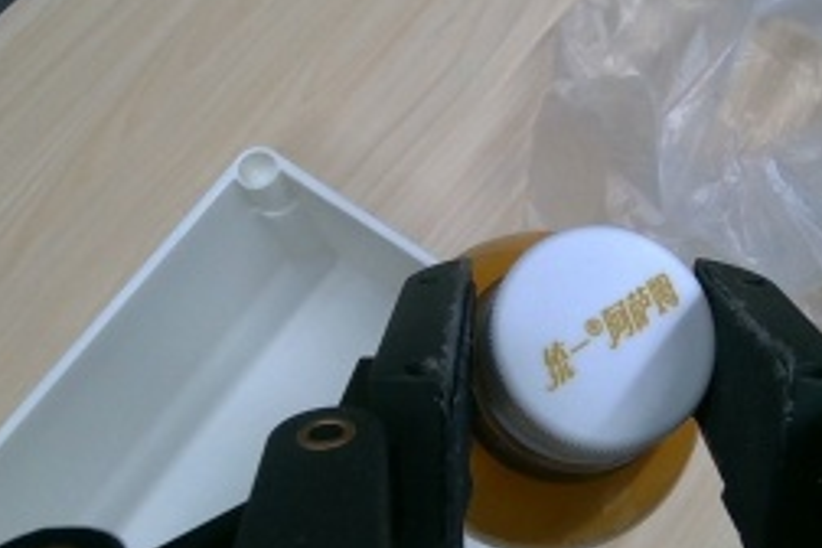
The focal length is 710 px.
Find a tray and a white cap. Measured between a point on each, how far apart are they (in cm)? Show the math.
Tray: at (220, 347), depth ~ 34.2 cm
White cap: at (601, 324), depth ~ 8.9 cm
Gap in the image plane ~ 15.9 cm
Depth gap = 34.2 - 8.9 = 25.3 cm
Total distance = sqrt(gap in the image plane**2 + depth gap**2) = sqrt(15.9**2 + 25.3**2) = 29.9 cm
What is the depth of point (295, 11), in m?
0.407
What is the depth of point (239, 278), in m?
0.331
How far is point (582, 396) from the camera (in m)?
0.086
